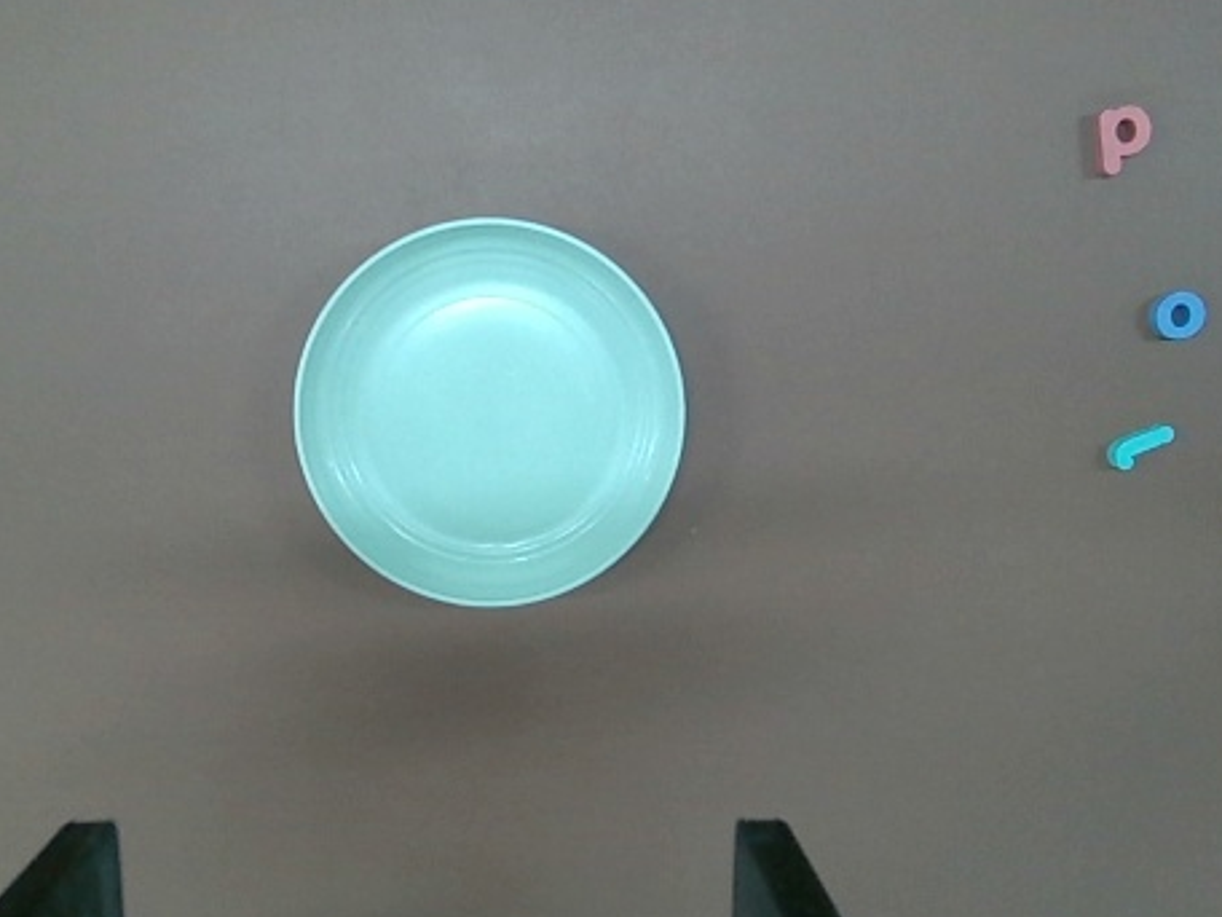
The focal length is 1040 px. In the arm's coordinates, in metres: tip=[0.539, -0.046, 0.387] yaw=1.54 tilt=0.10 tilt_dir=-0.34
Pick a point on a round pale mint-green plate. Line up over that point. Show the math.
Round pale mint-green plate: pixel (491, 384)
Going straight down, the gripper lands at: (498, 436)
Error right in the picture ≈ -0.004 m
Error up in the picture ≈ 0.027 m
Picture right, in the arm's axes = (cos(yaw), sin(yaw)) = (cos(1.54), sin(1.54)) = (0.031, 1.000)
Picture up, in the arm's axes = (-sin(yaw), cos(yaw)) = (-1.000, 0.031)
Move = error right · picture right + error up · picture up = -0.004 · (0.031, 1.000) + 0.027 · (-1.000, 0.031) = (-0.027, -0.003) m
Target = tip + move = (0.539, -0.046) + (-0.027, -0.003) = (0.512, -0.049) m
Distance to move = √((-0.027)² + (-0.003)²) = 0.027 m
Lined up to begin with (within 0.02 m)? 0.027 ≥ 0.02, so no
